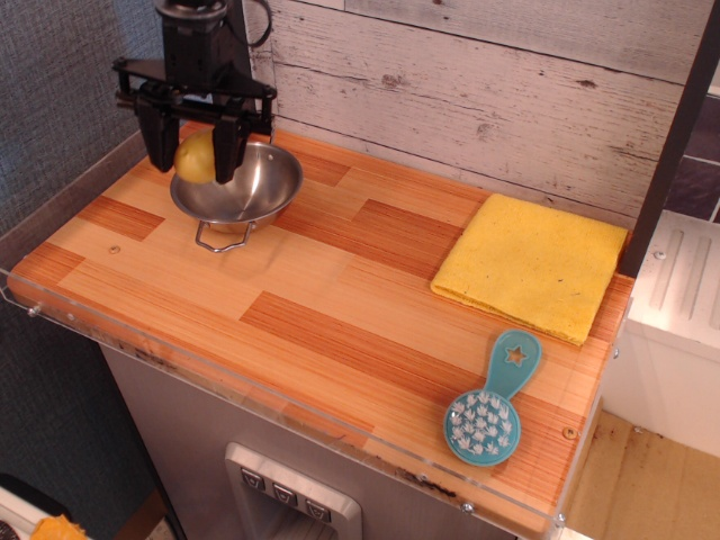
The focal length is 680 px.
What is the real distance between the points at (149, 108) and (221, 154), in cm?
5.1
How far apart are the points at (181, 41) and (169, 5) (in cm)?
2.0
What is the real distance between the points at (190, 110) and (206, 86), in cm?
2.6
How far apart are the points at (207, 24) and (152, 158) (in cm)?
10.3
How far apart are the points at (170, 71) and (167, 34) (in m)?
0.022
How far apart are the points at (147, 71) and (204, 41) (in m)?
0.049
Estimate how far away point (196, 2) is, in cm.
37.7
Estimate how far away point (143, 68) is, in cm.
41.9
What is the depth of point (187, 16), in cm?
37.4
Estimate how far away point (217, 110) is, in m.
0.426
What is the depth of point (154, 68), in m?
0.420
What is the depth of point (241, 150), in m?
0.455
